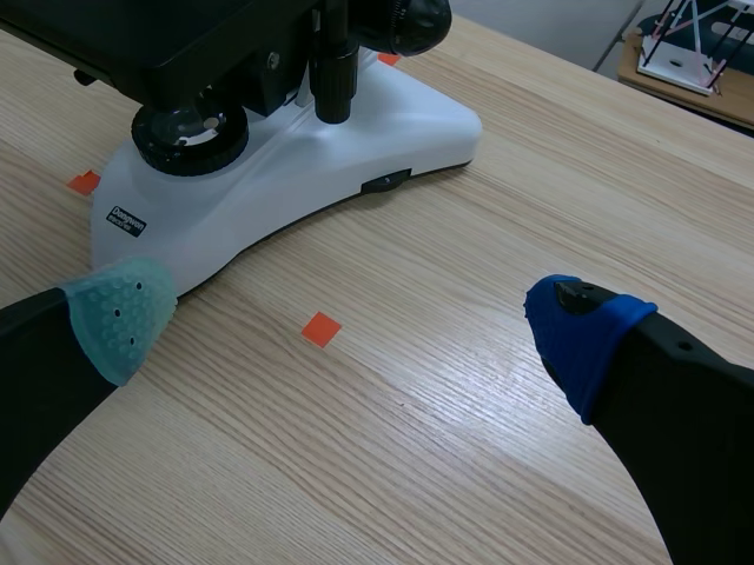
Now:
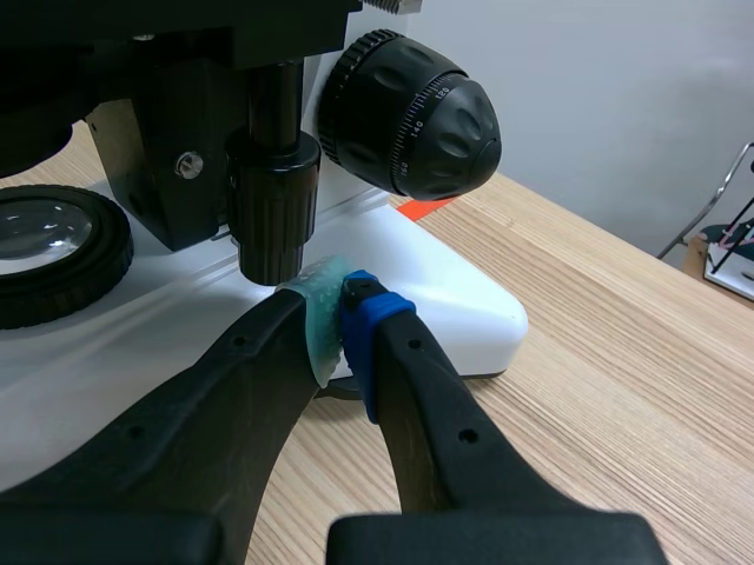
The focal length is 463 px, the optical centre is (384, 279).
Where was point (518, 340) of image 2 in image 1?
[476, 138]
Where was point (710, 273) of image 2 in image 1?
[642, 66]
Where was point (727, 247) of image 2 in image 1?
[657, 38]
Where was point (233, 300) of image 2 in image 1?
[309, 139]
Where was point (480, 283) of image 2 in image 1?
[448, 104]
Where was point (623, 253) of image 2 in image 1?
[549, 64]
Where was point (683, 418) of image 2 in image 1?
[586, 171]
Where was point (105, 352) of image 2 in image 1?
[256, 179]
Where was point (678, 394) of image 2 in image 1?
[584, 158]
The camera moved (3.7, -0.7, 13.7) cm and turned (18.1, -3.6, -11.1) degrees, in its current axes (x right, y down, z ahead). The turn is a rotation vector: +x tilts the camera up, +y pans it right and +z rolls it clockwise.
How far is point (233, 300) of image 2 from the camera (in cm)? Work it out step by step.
In image 1: (309, 139)
Lens distortion: small
With the camera's turn undone = (309, 139) rotated by (-18.1, 3.6, 11.1) degrees = (354, 281)
Shift in x = 354 − 233 = 121 px
Pixels from centre = 354 − 384 = -30 px
Depth = (focal length × move right − pixels from centre × move ahead) ÷ shift = (463 × 3.7 − (-30) × 13.7) ÷ 121 = (1713.1 − (-411)) ÷ 121 = 2124.1 ÷ 121 = 17.6 cm
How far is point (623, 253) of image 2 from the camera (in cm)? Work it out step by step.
In image 1: (549, 64)
Lens distortion: small
With the camera's turn undone = (549, 64) rotated by (-18.1, 3.6, 11.1) degrees = (591, 255)
Shift in x = 591 − 623 = -32 px
Pixels from centre = 591 − 384 = 207 px
Depth = (focal length × move right − pixels from centre × move ahead) ÷ shift = (463 × 3.7 − 207 × 13.7) ÷ (-32) = (1713.1 − 2835.9) ÷ (-32) = -1122.8 ÷ (-32) = 35.1 cm
